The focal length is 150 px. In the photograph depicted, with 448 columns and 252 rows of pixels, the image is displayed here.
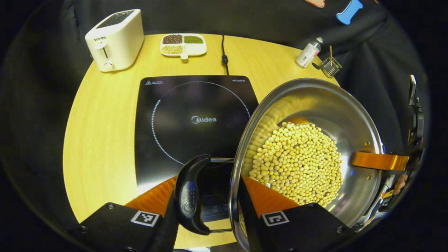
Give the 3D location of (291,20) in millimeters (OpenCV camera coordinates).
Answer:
(296, -486, 408)

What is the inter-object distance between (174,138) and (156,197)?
16.3 centimetres

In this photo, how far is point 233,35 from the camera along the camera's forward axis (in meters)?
0.499

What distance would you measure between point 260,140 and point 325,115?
4.99 inches

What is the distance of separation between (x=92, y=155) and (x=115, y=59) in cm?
27.6

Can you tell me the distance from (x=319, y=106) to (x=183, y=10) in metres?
0.523

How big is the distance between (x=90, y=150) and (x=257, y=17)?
2.336ft

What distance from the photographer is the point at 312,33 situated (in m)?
0.471

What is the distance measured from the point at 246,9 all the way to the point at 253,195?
1.960 ft

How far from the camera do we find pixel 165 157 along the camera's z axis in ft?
0.750

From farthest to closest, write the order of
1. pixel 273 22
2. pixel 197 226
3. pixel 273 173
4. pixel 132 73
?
pixel 273 22 > pixel 132 73 > pixel 273 173 > pixel 197 226

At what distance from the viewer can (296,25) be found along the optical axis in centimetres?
43.8

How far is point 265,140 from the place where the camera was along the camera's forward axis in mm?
202

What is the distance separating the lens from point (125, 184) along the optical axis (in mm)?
222

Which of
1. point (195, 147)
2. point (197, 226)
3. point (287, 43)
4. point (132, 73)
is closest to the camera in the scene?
point (197, 226)

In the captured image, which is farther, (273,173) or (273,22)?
(273,22)

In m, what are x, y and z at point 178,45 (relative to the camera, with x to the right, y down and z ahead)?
(-0.147, -0.298, 0.398)

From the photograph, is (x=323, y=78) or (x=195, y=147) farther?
(x=323, y=78)

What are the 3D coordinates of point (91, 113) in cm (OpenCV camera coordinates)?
(-32.3, -2.6, 24.8)

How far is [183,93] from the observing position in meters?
0.288

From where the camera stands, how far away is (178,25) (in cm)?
40.3

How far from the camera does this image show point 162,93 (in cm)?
27.4

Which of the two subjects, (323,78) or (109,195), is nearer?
(109,195)
